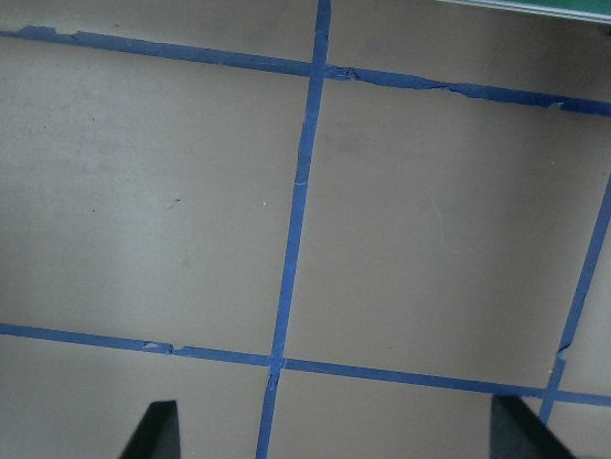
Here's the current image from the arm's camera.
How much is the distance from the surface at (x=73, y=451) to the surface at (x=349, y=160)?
35.8 cm

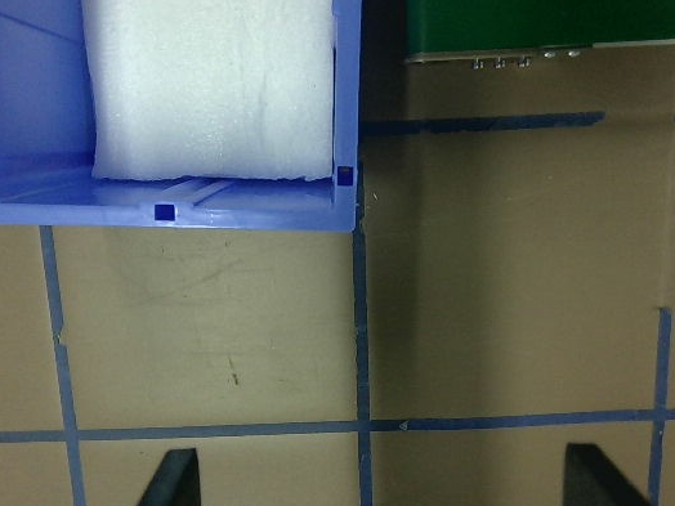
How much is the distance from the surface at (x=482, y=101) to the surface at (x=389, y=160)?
8.0 cm

